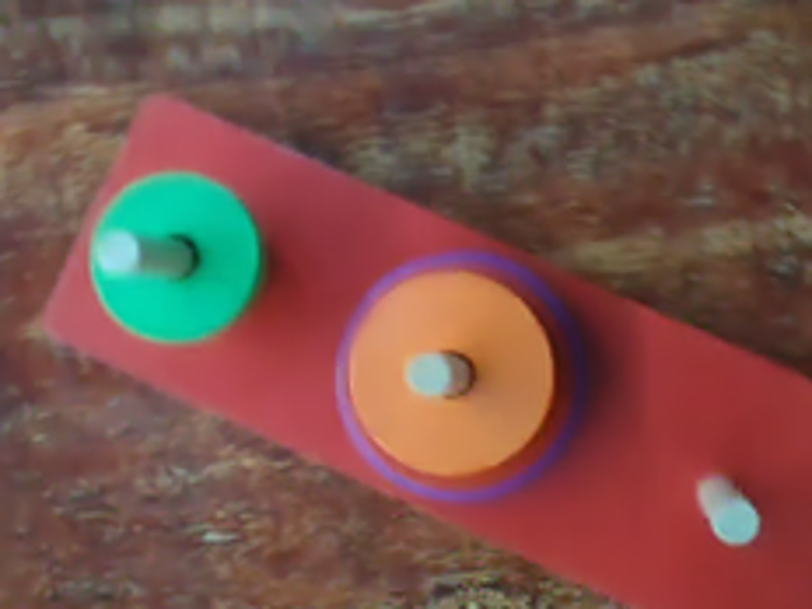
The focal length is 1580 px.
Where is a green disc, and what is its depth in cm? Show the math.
Location: (173, 204)
Edge pixels: (176, 173), (176, 341)
Apparent span = 341 − 173 = 168 px
Physical span ≈ 3.3 cm
Distance from the camera = focal length × physical span / apparent span = 1580 × 3.3 / 168 = 31.0 cm
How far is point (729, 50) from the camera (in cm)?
34.0
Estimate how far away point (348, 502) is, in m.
0.342
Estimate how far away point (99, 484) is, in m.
0.347
